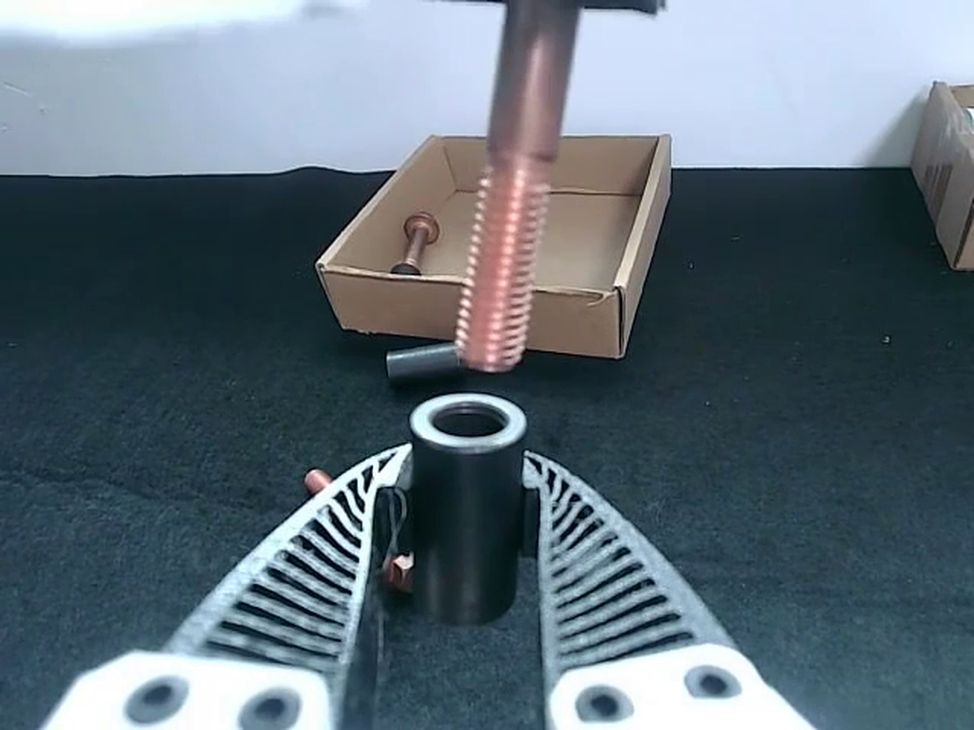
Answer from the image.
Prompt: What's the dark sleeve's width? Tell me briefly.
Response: Measured across, the dark sleeve comes to 0.020 m.

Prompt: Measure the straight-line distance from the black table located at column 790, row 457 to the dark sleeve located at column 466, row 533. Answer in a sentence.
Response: The black table and the dark sleeve sit about 0.190 m from each other.

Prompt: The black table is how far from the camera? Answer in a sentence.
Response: From where the picture was taken, the black table is about 0.266 m away.

